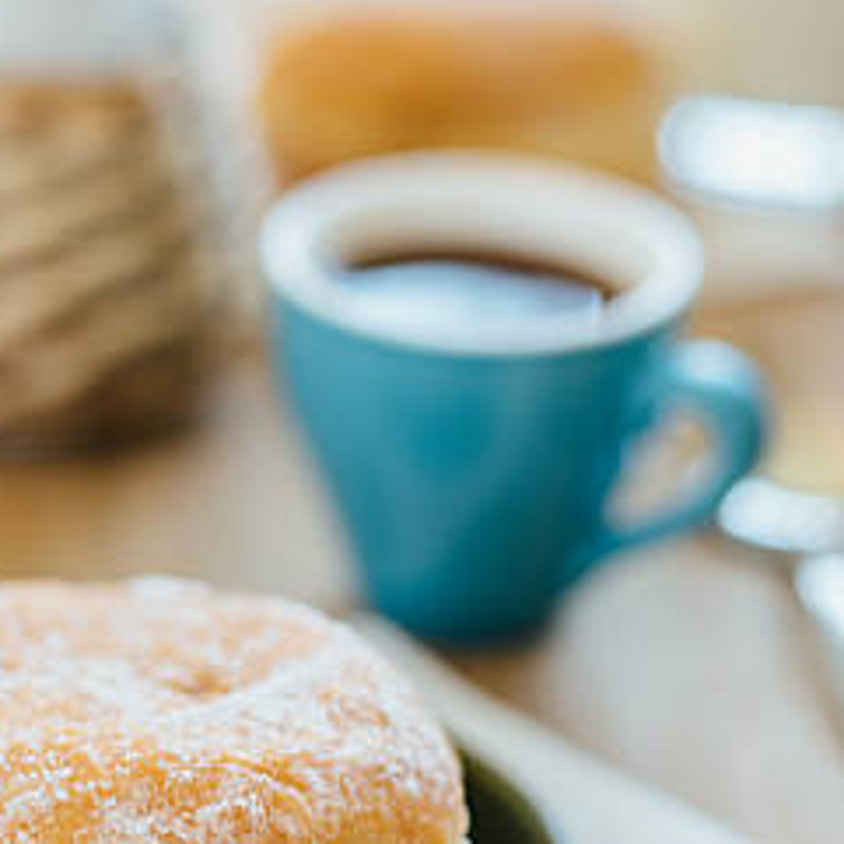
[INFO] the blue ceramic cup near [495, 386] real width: 6.8 centimetres.
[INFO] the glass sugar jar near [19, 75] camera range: 62.9 centimetres.
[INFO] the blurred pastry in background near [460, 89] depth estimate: 71.2 centimetres.
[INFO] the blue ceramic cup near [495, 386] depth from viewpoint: 57.9 centimetres.
